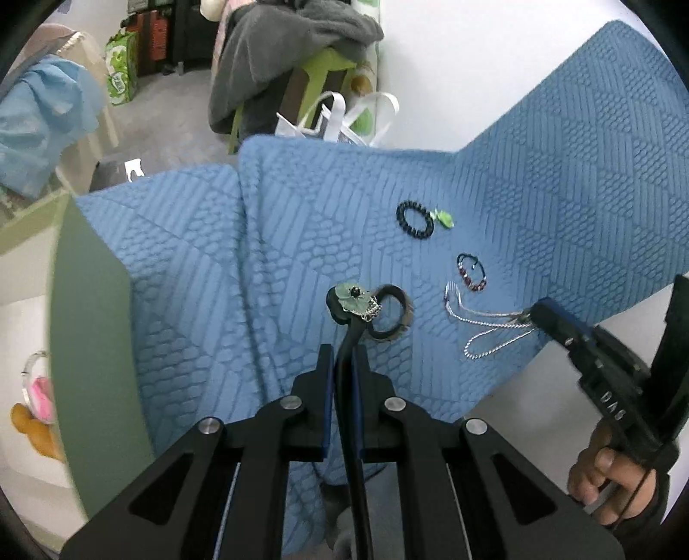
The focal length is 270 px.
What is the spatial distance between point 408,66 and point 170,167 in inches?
30.28

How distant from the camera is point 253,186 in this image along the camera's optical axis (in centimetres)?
22.3

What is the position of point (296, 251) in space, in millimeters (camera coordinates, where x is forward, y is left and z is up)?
(222, 38, 28)

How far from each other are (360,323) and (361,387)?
0.056 meters

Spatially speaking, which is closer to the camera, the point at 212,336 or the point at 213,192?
the point at 212,336

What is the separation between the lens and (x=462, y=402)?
0.736ft

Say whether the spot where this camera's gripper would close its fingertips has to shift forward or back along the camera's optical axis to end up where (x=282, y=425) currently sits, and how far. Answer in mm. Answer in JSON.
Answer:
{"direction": "back", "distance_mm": 64}

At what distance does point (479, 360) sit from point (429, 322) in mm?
80

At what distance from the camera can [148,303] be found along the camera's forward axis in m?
0.161

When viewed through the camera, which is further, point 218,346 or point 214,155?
point 214,155

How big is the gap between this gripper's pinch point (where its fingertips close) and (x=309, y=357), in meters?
0.066

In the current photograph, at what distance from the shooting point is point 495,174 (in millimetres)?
331

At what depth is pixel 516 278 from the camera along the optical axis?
33.1cm

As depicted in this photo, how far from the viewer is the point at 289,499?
140mm

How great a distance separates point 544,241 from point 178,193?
1.484 ft

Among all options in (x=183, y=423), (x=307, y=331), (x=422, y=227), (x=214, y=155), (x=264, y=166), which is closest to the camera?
(x=183, y=423)

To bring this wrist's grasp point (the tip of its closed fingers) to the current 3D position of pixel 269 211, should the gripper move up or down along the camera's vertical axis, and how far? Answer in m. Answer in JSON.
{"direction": "up", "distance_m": 0.100}

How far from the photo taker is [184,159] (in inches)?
26.88

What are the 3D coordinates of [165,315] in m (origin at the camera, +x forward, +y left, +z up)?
(0.164, 0.130, -0.023)

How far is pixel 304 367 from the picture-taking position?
184 mm

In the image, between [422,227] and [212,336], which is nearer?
[212,336]

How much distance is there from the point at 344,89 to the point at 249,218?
0.683 m

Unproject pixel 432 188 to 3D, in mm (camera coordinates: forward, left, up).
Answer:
(345, -129, 136)

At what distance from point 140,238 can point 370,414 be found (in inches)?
8.71

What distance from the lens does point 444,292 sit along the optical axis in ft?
0.889

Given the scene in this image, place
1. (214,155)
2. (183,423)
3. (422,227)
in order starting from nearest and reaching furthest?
(183,423) < (422,227) < (214,155)

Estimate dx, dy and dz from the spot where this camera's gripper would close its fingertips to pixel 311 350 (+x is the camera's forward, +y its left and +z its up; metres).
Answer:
(0.061, 0.022, -0.015)
